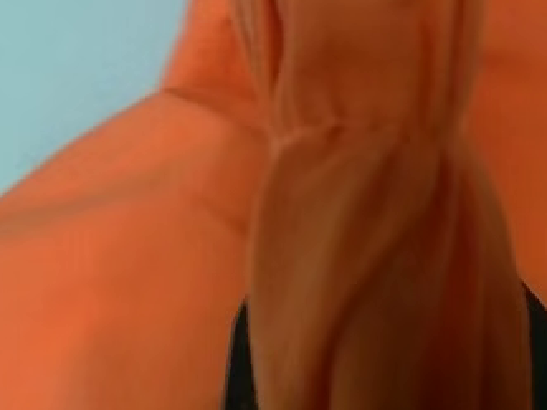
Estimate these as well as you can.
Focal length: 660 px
**Need the farther of pixel [88, 60] and pixel [418, 369] from the camera.**
pixel [88, 60]

**Need the farther of pixel [65, 15] and pixel [390, 409] from the camera.**
pixel [65, 15]

**Need the farther of pixel [364, 384] and pixel [124, 65] from the camera.**
pixel [124, 65]

**Give me the range from the camera to pixel [27, 50]. Use m.**
0.279 meters

